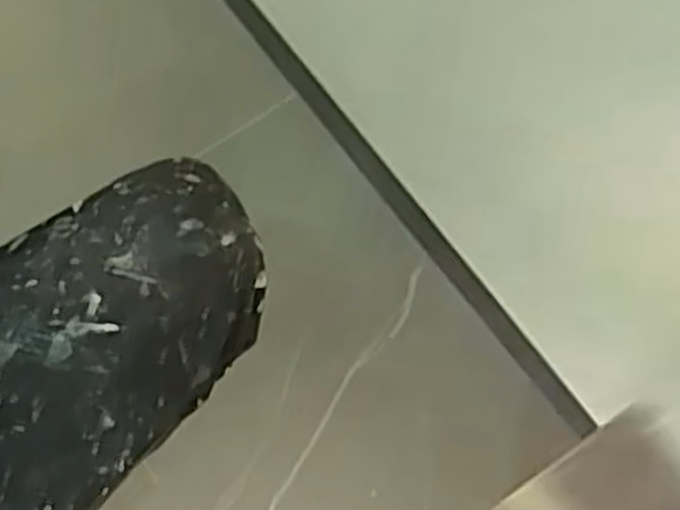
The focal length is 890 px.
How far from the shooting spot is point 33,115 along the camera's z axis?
944 mm

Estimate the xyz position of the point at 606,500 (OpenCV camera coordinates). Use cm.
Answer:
(12.4, 11.7, 44.2)

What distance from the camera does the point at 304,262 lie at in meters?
0.96

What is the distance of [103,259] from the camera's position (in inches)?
22.16

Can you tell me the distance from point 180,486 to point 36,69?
48.6 centimetres

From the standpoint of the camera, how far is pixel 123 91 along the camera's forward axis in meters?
0.95

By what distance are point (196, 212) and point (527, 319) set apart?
24.2cm

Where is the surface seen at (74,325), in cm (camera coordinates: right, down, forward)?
(-16.5, 4.4, 53.5)

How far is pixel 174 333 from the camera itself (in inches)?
22.58

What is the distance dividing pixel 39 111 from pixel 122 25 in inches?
5.20

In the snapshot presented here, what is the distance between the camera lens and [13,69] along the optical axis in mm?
971

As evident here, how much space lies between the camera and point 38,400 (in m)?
0.51

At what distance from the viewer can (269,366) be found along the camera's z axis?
3.045 ft

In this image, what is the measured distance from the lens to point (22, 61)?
3.194 feet

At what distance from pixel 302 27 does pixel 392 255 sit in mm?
320

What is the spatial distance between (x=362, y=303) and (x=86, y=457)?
0.46 metres

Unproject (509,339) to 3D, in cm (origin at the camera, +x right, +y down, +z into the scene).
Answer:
(15.7, 8.2, 88.2)
